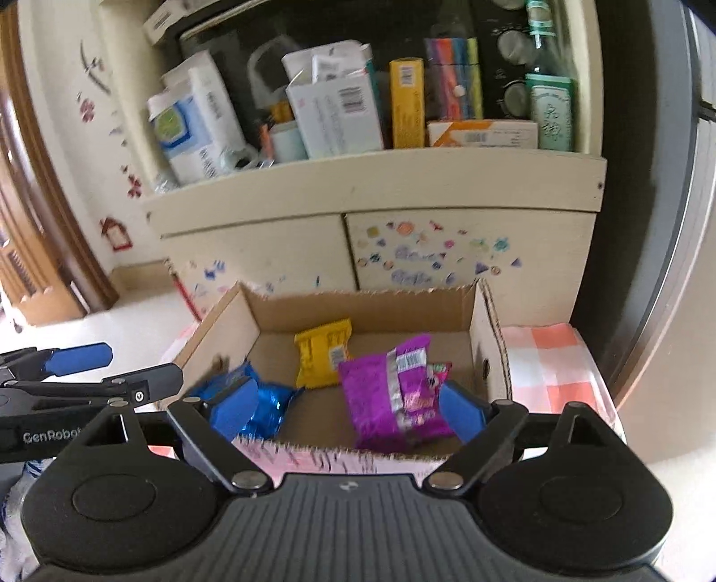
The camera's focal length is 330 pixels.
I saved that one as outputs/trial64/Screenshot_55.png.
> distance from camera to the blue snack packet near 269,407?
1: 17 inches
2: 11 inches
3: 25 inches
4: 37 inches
2
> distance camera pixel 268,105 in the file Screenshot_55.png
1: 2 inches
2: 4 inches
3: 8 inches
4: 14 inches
4
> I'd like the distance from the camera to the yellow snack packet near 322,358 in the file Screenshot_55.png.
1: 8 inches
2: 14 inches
2
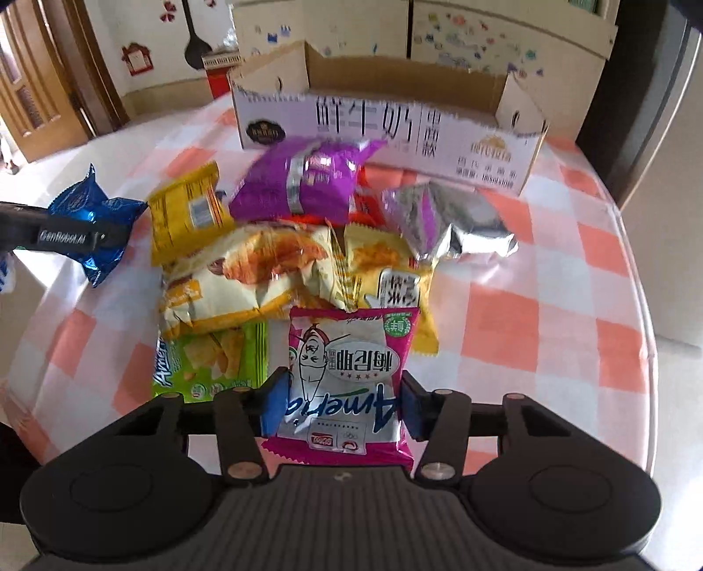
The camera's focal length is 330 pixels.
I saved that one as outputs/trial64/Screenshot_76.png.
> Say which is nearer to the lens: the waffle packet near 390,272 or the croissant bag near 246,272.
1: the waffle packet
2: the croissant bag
2
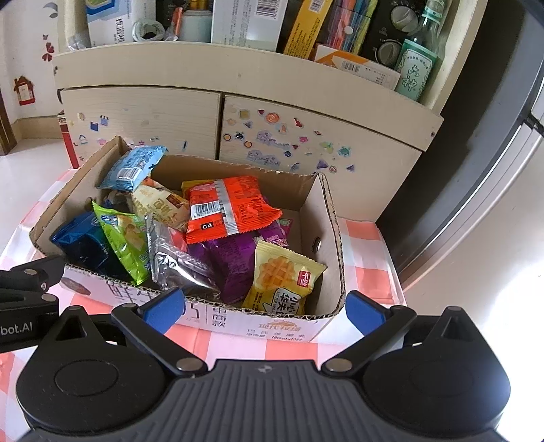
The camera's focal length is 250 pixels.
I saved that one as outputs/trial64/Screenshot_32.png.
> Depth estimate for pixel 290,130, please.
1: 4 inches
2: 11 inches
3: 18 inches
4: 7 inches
2
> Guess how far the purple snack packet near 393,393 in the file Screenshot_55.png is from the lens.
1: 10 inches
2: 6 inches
1
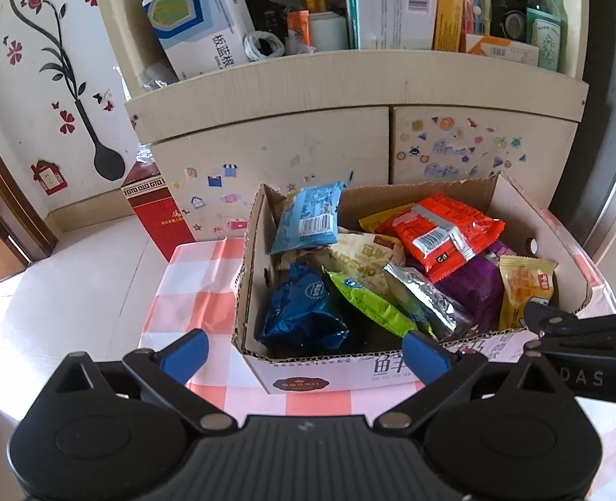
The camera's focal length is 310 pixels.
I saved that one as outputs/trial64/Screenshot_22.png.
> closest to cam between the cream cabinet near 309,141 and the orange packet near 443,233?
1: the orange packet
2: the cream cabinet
1
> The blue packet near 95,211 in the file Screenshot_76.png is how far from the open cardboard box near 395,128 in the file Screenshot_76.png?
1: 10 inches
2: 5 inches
1
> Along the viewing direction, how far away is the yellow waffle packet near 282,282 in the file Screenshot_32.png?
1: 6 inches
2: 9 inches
2
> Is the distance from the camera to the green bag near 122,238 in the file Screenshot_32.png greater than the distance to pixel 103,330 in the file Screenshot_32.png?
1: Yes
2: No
1
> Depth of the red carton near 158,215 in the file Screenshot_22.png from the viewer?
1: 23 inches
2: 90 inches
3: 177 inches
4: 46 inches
1
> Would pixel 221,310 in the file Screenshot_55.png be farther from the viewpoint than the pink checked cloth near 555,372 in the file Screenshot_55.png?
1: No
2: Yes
2
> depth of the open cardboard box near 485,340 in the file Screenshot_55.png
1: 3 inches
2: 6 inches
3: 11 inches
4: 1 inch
3
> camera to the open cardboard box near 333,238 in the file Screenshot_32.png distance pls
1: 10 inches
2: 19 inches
1
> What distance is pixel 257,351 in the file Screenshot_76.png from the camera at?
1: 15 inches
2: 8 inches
2
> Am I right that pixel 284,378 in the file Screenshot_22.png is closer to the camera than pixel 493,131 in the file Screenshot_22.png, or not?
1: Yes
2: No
1
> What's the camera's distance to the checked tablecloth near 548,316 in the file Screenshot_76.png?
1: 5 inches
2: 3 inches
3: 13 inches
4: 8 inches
4
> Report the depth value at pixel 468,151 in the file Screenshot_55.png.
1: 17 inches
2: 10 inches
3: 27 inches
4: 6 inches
2
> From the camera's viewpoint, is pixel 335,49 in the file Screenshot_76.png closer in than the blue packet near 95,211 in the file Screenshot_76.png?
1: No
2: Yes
1
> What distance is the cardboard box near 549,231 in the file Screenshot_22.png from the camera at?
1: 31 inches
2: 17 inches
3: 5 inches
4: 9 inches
4
